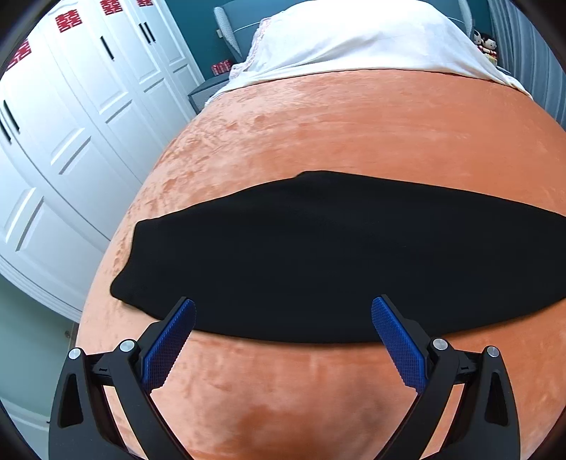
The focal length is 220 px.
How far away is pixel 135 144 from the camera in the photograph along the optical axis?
0.99 meters

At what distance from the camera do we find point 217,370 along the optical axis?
0.645 feet

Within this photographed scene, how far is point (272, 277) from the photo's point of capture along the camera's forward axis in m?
0.23

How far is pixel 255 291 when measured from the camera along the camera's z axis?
22.9 cm

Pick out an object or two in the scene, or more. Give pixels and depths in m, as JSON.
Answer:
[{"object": "plush orange bed", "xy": [353, 123], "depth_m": 0.398}, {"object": "soft black pants", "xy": [318, 254], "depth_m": 0.232}]

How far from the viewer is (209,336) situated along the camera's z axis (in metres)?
0.22

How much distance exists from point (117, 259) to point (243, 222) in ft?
1.02

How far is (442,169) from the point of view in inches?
10.55

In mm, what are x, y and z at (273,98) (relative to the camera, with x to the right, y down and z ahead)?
(-34, -447, 606)

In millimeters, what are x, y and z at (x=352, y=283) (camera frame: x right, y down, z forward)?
(67, 46, 205)

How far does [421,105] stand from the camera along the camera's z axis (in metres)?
0.39

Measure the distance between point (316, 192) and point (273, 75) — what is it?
82.2cm

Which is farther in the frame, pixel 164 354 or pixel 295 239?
pixel 295 239

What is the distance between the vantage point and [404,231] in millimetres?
218

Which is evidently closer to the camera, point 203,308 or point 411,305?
point 411,305

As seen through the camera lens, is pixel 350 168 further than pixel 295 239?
Yes

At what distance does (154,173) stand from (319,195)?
501 mm

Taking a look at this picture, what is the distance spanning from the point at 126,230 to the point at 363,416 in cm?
53.7
